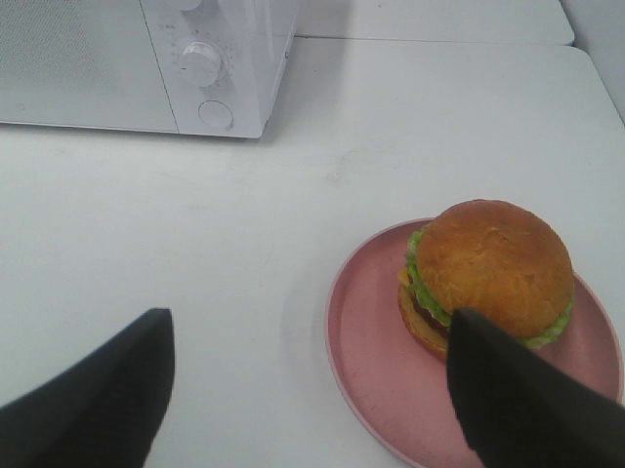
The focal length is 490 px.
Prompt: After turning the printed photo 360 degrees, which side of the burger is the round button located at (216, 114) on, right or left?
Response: Left

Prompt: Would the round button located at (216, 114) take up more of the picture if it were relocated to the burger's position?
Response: Yes

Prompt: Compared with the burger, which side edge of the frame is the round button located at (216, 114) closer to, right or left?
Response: Left

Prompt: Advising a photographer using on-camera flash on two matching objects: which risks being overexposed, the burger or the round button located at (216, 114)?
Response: The burger

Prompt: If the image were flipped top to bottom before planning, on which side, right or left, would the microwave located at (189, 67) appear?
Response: Left

